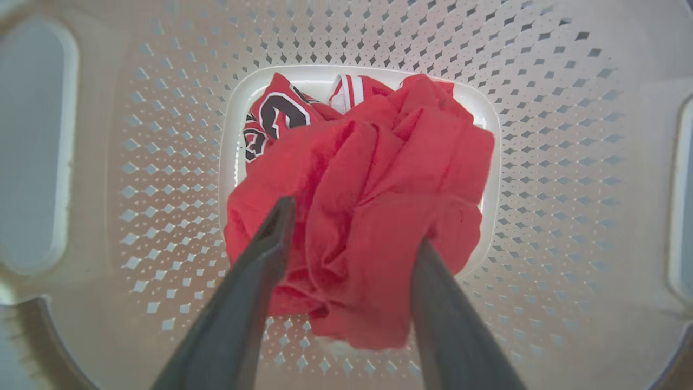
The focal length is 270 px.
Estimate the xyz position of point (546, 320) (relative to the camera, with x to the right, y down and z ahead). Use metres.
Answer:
(0.136, 0.090, 0.175)

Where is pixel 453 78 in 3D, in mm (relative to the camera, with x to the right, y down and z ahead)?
(96, -96, 233)

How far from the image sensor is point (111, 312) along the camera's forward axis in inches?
4.79

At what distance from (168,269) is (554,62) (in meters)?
0.285

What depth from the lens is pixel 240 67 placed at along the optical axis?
20.6 centimetres

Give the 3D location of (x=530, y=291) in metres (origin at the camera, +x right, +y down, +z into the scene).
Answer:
(0.142, 0.079, 0.199)

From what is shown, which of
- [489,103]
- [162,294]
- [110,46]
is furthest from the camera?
[489,103]

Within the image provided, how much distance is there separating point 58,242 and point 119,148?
0.170 feet

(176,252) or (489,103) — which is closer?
(176,252)

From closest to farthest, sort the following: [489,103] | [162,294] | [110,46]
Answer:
[110,46] < [162,294] < [489,103]

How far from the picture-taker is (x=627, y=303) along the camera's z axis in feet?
0.458

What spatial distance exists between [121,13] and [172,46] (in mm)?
30

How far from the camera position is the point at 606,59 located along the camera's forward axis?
151 millimetres

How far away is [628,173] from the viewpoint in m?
0.152

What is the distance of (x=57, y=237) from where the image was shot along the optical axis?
10.6cm

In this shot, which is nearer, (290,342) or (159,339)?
(159,339)

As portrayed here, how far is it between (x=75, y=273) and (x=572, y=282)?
279 millimetres

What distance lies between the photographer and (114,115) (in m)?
0.130

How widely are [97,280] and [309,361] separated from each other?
4.59 inches

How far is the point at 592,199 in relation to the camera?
17.2 cm

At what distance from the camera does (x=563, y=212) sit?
191mm

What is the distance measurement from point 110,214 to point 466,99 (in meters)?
0.274

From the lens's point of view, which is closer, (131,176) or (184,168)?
(131,176)
